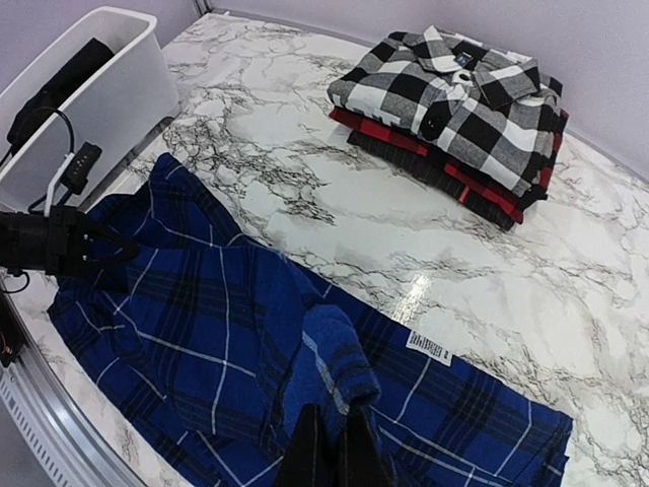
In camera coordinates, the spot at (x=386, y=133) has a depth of 383 mm.
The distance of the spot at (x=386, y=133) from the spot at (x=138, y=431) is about 442 mm.
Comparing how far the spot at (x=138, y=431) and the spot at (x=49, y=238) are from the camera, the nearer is the spot at (x=49, y=238).
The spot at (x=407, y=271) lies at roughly 371 mm from the camera.
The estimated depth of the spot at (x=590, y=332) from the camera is 310 mm.
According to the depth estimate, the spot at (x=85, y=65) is 464 mm from the camera.
